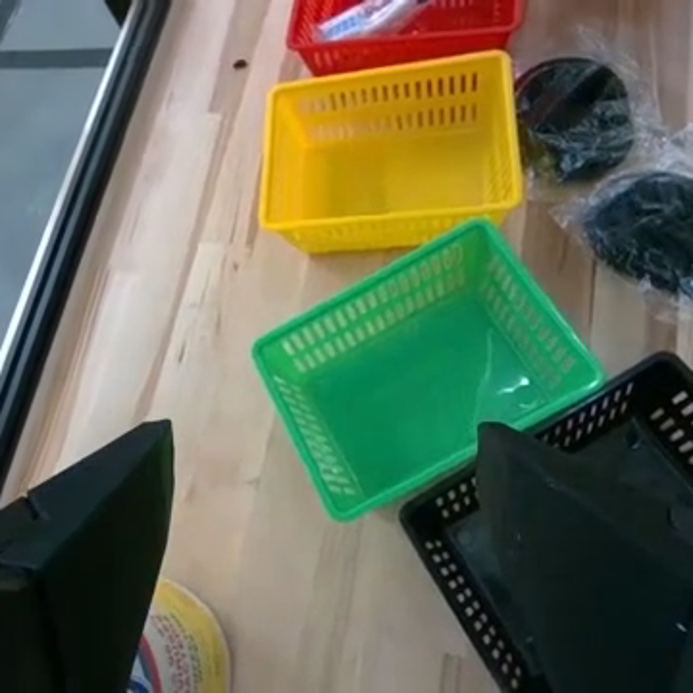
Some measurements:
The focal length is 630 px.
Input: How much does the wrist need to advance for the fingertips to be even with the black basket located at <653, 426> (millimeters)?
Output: about 198 mm
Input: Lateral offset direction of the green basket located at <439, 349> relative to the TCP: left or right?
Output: right
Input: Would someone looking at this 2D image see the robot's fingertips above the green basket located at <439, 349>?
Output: no
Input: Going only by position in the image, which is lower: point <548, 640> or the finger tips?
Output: point <548, 640>
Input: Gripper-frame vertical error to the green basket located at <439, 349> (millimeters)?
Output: 72 mm down
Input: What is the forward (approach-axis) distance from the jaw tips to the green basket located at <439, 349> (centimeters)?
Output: about 26.3 cm
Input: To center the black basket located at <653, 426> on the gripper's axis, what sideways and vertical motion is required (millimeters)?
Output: 192 mm right / 92 mm down
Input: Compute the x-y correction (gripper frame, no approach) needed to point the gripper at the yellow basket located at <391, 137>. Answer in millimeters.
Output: 74 mm right / 49 mm up
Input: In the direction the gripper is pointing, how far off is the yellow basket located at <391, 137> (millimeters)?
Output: about 368 mm
